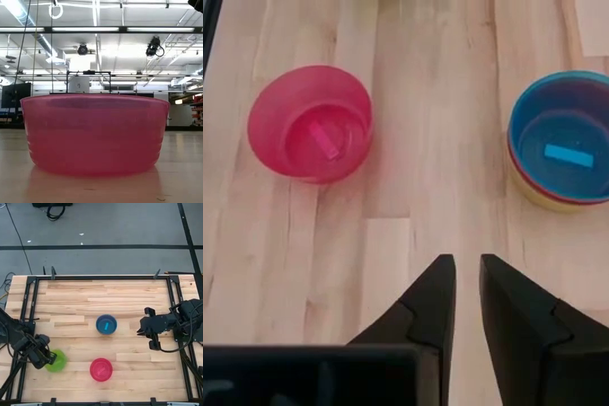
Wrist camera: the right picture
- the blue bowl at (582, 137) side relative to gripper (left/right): right
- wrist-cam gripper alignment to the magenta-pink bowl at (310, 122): left by 14cm, up by 0cm
